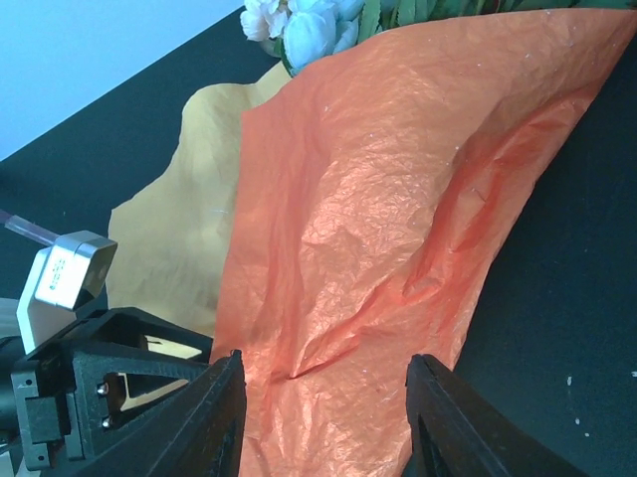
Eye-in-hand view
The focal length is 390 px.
Q1. Which one is more distant from the lens: the point at <336, 416> or the point at <199, 92>?
A1. point at <199, 92>

Q2. what is distance of the point at <25, 329> to the camera
Measure in mm.
A2. 215

Q3. What depth does the camera see the point at <34, 354> at? Measure in mm.
A3. 212

